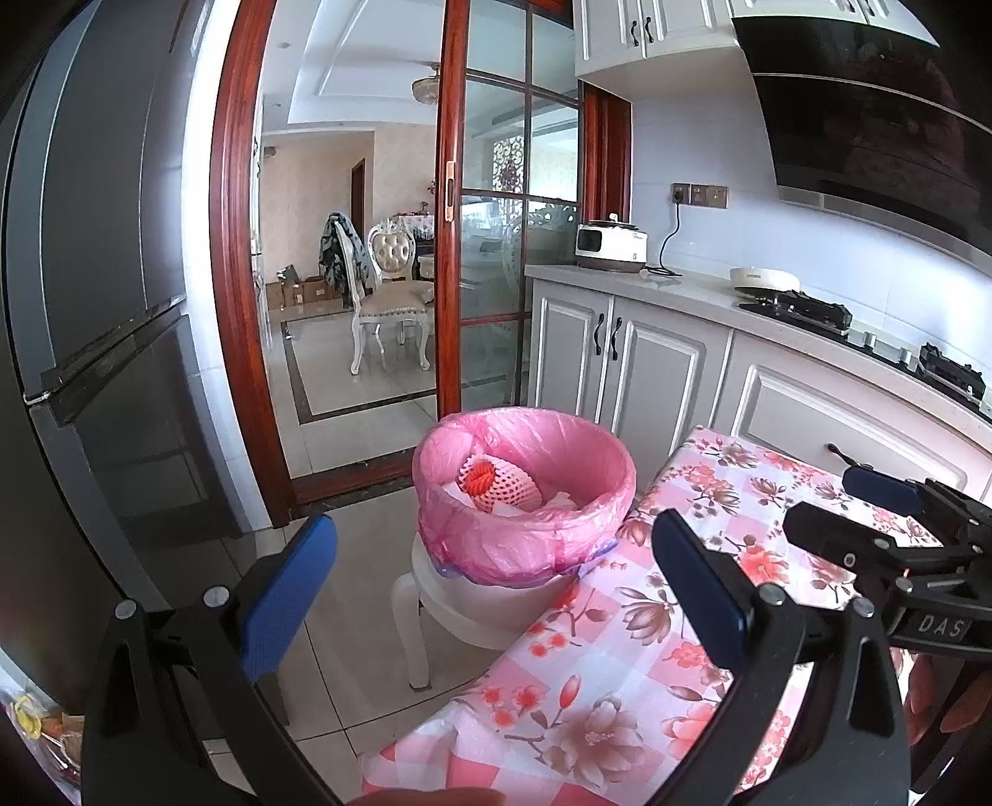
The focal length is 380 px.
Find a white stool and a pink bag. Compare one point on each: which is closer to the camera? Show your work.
White stool: pixel (487, 617), depth ≈ 42.1 cm
Pink bag: pixel (566, 451), depth ≈ 52.2 cm
Compare the depths: 42.1 < 52.2
Closer: white stool
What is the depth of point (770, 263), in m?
1.03
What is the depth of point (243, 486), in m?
1.04
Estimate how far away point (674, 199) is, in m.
1.28
